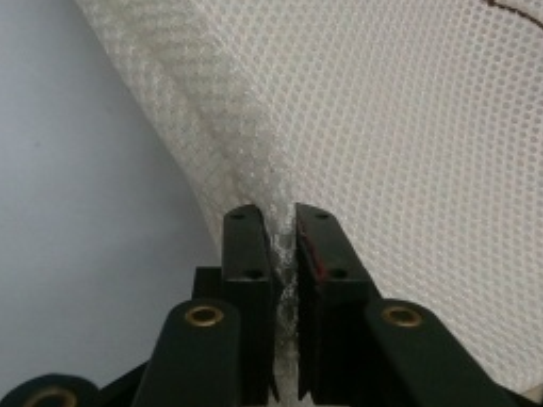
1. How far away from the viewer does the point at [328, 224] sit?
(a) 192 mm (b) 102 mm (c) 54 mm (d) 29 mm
(b) 102 mm
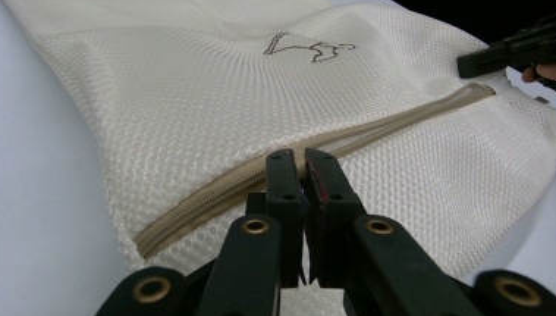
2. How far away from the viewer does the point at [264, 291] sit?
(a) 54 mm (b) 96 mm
(a) 54 mm
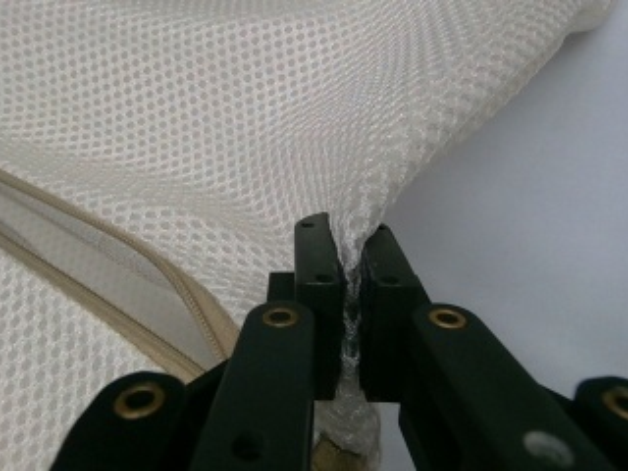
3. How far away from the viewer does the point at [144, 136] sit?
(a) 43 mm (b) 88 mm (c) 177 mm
(c) 177 mm
